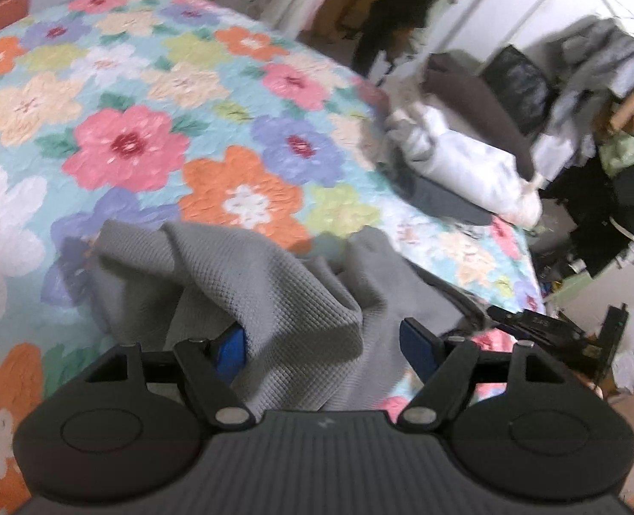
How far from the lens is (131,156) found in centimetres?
31.7

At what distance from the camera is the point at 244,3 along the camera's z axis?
3.522 ft

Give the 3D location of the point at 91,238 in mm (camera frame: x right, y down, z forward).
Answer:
(-211, -18, 243)

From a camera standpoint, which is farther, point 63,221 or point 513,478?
point 63,221

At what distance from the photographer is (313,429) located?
57mm

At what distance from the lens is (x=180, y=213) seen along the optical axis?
0.313m

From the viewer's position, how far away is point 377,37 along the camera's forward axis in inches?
34.14

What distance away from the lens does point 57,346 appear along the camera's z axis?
7.10 inches

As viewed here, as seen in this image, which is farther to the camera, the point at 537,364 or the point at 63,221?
the point at 63,221

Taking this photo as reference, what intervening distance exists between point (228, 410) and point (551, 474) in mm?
70

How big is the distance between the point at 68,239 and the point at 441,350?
0.306 m

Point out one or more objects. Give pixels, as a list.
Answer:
- grey waffle-knit garment (273, 284)
- floral quilt (149, 113)

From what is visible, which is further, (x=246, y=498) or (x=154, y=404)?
(x=154, y=404)

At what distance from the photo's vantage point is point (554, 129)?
107.1 centimetres

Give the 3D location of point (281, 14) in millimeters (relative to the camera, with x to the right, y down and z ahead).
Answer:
(-122, -804, 827)

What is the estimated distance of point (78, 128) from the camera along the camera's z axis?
0.292 m

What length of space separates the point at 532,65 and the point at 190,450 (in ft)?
5.023

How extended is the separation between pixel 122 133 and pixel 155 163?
72 millimetres
